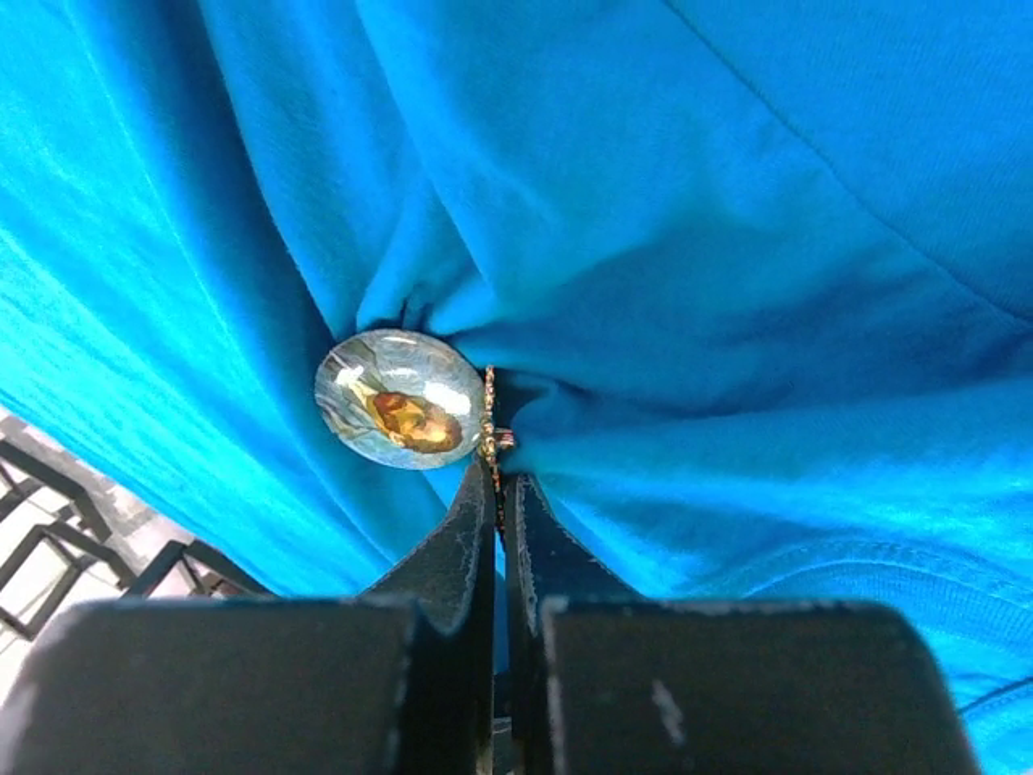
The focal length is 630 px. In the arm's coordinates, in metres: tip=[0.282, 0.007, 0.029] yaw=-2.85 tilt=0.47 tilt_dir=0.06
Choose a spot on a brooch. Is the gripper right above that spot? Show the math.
Brooch: at (401, 399)
Spot straight below the gripper: (533, 432)
Gap right in the image ≈ -0.023 m
Gap up in the image ≈ 0.020 m
Image right, in the arm's axes = (cos(yaw), sin(yaw)) = (cos(-2.85), sin(-2.85)) = (-0.958, -0.287)
Image up, in the arm's axes = (-sin(yaw), cos(yaw)) = (0.287, -0.958)
Move = gap right · image right + gap up · image up = -0.023 · (-0.958, -0.287) + 0.020 · (0.287, -0.958) = (0.028, -0.013) m
Target = tip + move = (0.282, 0.007) + (0.028, -0.013) = (0.310, -0.006) m
Distance to move = √(0.028² + (-0.013)²) = 0.031 m
Lined up (within 0.02 m)? 0.031 ≥ 0.02, so no
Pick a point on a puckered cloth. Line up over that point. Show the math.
Puckered cloth: at (727, 242)
Spot straight below the gripper: (533, 432)
Gap right in the image ≈ 0.035 m
Gap up in the image ≈ 0.066 m
Image right, in the arm's axes = (cos(yaw), sin(yaw)) = (cos(-2.85), sin(-2.85)) = (-0.958, -0.287)
Image up, in the arm's axes = (-sin(yaw), cos(yaw)) = (0.287, -0.958)
Move = gap right · image right + gap up · image up = 0.035 · (-0.958, -0.287) + 0.066 · (0.287, -0.958) = (-0.015, -0.073) m
Target = tip + move = (0.282, 0.007) + (-0.015, -0.073) = (0.267, -0.066) m
Distance to move = √((-0.015)² + (-0.073)²) = 0.075 m
Lined up before moving (within 0.02 m)? 0.075 ≥ 0.02, so no
